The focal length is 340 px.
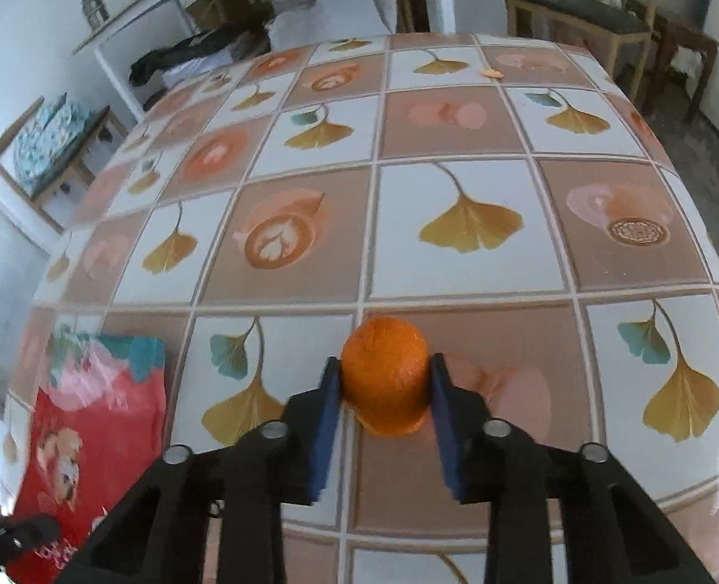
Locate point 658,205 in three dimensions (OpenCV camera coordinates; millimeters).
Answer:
(180, -52, 136)

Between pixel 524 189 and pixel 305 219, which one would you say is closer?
pixel 524 189

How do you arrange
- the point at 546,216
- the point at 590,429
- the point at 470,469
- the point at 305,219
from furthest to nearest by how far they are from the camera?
the point at 305,219, the point at 546,216, the point at 590,429, the point at 470,469

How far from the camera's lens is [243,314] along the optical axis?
0.167 m

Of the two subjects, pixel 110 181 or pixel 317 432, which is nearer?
pixel 317 432

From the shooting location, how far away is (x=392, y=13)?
0.987 metres

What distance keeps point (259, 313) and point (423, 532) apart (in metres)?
0.126

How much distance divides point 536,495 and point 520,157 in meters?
0.188

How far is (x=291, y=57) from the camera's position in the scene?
35.2 cm

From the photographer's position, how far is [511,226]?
15.5 centimetres

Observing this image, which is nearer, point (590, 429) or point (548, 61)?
point (590, 429)

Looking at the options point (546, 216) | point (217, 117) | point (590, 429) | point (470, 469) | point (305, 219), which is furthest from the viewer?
point (217, 117)

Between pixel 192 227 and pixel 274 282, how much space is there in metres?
0.094

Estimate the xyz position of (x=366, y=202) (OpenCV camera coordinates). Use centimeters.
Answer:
(0.3, -5.0, 18.5)

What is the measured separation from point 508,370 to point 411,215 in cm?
9.4

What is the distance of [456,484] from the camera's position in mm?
66

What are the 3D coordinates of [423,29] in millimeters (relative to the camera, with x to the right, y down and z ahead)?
(266, -1195, 1160)

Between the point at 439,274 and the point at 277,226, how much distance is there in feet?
0.326

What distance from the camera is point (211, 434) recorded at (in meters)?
0.138

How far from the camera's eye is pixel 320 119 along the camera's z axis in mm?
246

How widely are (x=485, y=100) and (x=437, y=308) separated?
181mm

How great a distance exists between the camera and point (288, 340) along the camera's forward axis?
0.154 m

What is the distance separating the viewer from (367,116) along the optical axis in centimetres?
23.2
